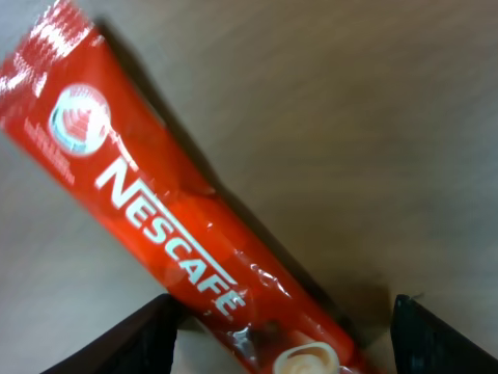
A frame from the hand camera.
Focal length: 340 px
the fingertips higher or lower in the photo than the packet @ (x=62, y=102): lower
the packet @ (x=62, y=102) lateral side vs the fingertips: left
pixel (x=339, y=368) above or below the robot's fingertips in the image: below
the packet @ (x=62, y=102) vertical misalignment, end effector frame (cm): up by 5.7
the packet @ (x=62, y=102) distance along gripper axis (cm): 0.6
